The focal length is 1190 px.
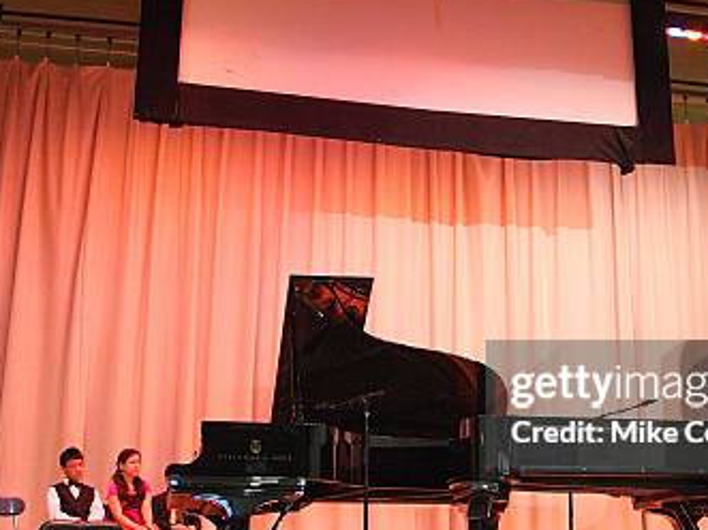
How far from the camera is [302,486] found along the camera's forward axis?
5208 mm

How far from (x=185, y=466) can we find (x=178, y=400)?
10.9 ft

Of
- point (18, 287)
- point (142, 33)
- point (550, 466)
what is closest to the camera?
point (550, 466)

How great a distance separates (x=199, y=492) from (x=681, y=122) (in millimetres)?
6303

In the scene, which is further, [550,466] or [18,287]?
[18,287]

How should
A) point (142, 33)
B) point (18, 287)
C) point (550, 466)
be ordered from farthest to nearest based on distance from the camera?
1. point (18, 287)
2. point (142, 33)
3. point (550, 466)

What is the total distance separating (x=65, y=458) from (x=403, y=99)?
3.00 metres

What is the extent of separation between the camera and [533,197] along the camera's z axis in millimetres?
9403

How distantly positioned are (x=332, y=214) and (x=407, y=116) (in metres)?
2.73

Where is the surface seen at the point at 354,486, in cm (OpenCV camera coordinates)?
(0, 105, 566)

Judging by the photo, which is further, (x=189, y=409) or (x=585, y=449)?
(x=189, y=409)

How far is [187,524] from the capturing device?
7.63 meters

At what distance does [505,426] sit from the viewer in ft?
17.0

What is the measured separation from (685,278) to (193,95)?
497 cm

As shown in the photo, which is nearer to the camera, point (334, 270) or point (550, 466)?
point (550, 466)

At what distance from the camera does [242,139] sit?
29.4ft

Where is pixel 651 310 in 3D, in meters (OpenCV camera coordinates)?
(2.35, 0.36, 9.37)

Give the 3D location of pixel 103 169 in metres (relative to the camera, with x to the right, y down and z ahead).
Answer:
(-1.85, -0.70, 8.83)

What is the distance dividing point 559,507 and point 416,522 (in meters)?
1.13

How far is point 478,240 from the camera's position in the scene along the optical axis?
9238 mm

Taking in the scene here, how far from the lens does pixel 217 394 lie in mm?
8581

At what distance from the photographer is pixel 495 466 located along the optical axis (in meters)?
5.15

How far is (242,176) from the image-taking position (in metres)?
8.95
